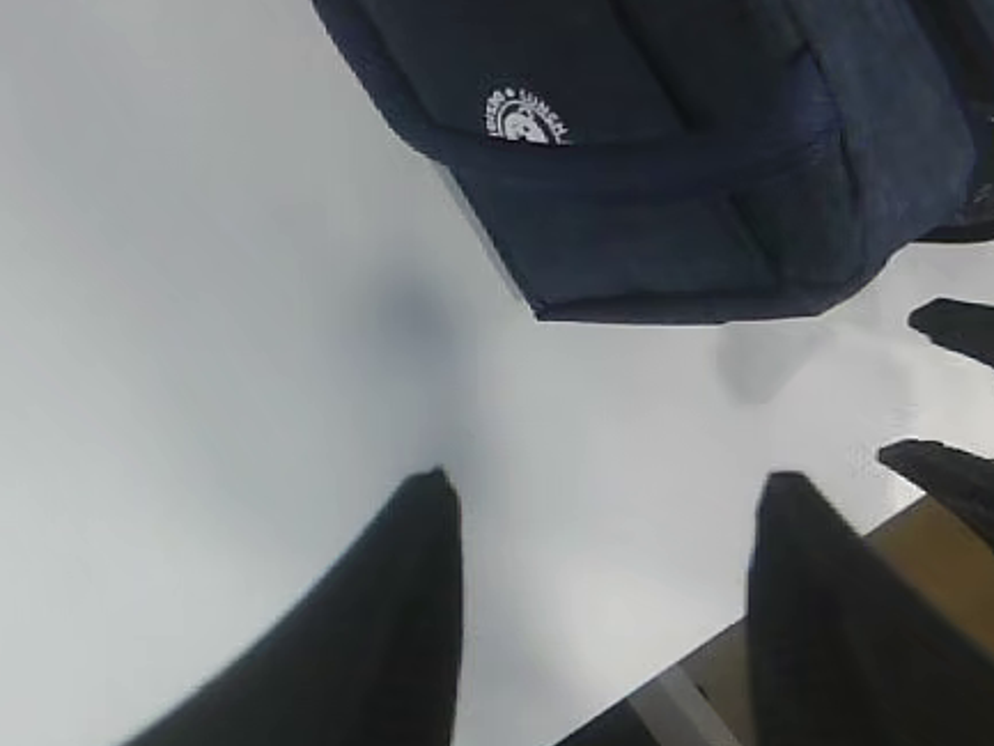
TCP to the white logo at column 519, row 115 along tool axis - 190 mm
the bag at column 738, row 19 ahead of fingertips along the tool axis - 153 mm
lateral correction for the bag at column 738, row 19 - right
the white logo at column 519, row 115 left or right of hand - left
